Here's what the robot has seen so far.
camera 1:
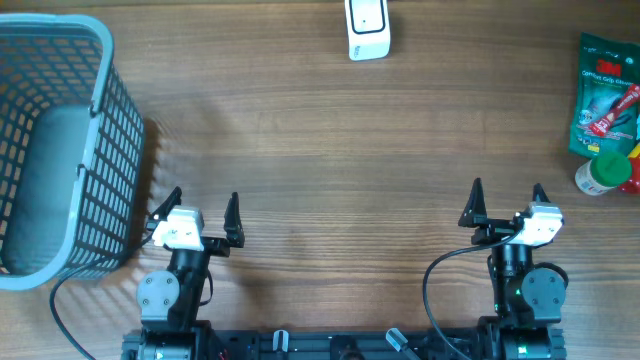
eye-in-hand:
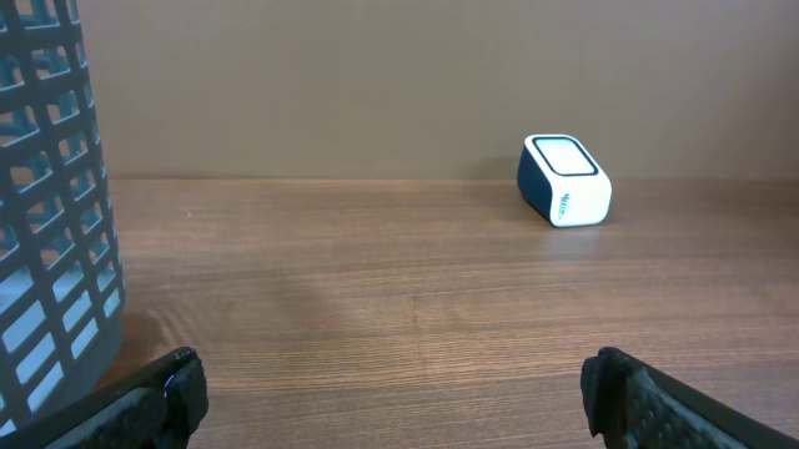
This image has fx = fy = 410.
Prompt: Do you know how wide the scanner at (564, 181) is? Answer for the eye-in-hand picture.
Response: 119 millimetres.

